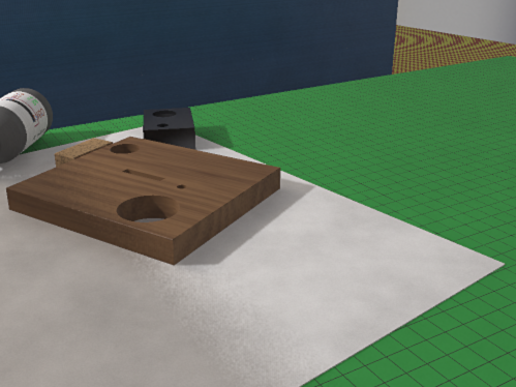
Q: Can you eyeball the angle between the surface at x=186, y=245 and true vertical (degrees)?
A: 0
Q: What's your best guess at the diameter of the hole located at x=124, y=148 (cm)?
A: 2.8
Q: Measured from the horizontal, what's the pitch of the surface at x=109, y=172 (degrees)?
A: 0
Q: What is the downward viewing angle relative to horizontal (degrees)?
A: 24
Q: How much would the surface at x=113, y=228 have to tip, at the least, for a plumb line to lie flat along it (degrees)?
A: 1
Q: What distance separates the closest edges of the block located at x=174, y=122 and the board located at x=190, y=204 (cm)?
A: 0.9
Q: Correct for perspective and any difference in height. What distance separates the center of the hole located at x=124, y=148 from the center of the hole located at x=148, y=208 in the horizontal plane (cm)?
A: 13.4
